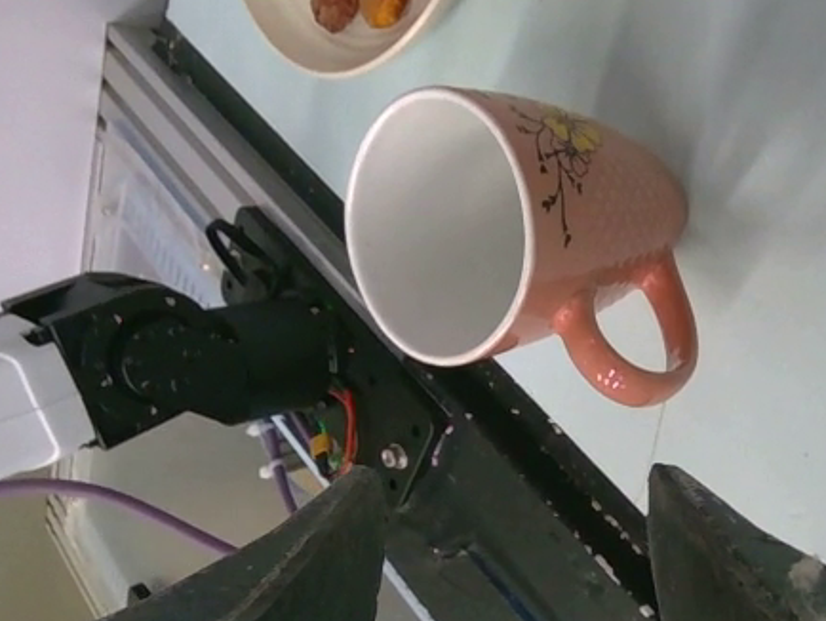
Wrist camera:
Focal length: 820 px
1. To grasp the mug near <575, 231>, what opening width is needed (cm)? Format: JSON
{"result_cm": 7.3}
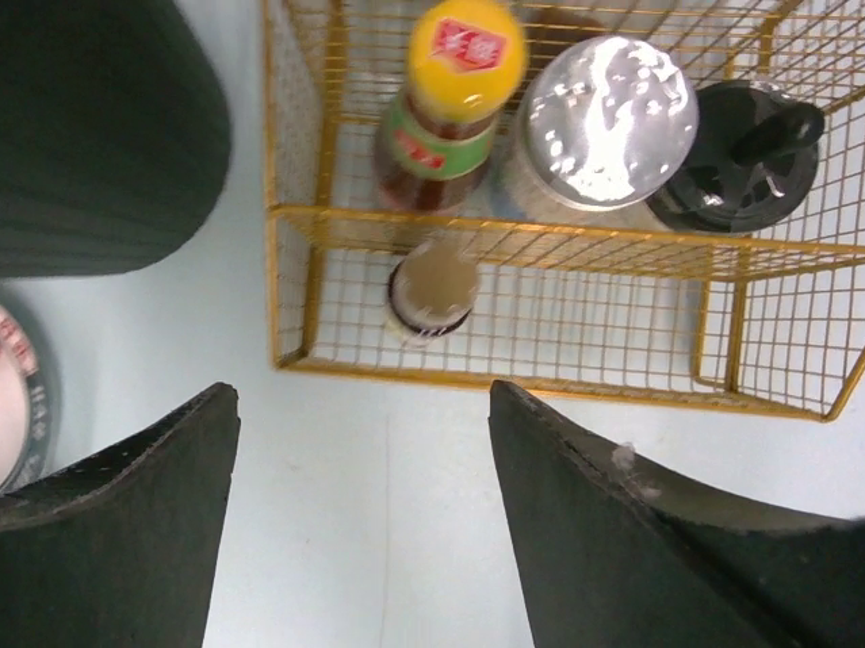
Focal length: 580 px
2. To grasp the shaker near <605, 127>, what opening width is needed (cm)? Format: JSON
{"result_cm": 5.8}
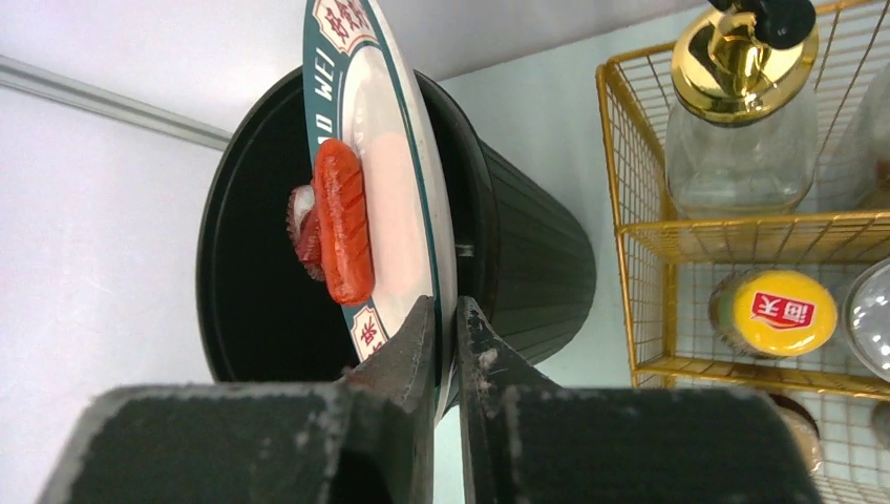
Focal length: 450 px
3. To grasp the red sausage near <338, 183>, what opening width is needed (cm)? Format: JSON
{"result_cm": 2.4}
